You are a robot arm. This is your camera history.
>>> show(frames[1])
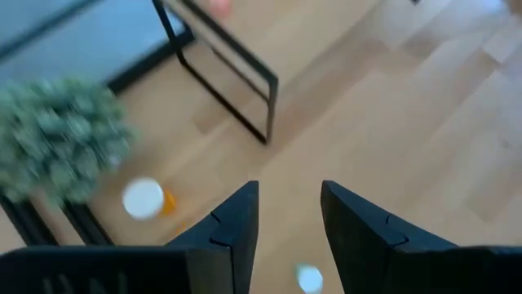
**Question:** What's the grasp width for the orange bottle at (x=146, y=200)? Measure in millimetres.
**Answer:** Somewhere near 47 millimeters.

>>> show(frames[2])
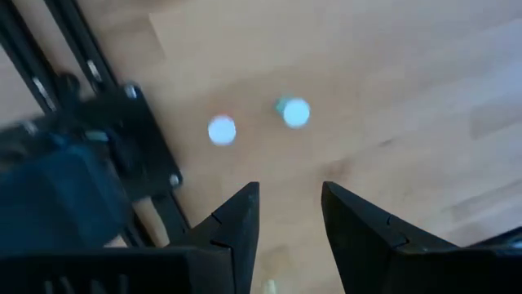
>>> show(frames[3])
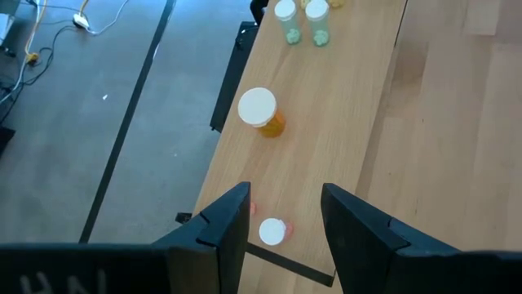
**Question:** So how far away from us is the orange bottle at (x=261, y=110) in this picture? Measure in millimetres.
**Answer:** About 290 millimeters.

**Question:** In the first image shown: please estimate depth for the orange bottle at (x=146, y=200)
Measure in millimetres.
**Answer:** Somewhere near 305 millimeters.

